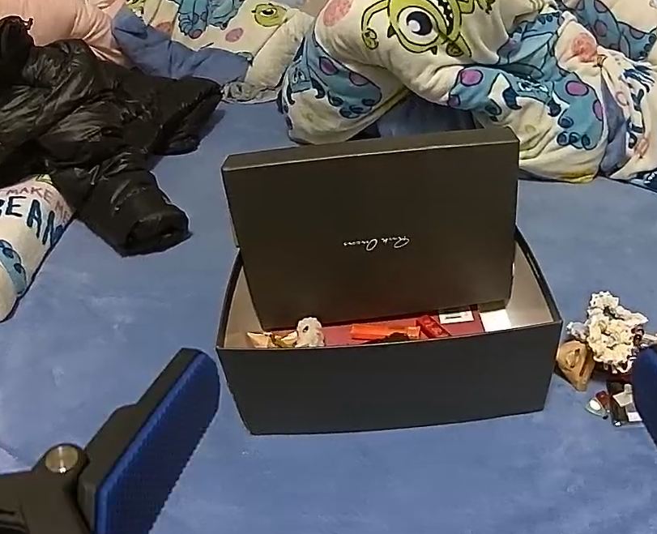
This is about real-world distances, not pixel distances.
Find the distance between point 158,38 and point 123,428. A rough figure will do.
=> 1.54 metres.
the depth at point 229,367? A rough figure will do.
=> 0.44 metres.
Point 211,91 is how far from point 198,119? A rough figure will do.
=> 0.09 metres.
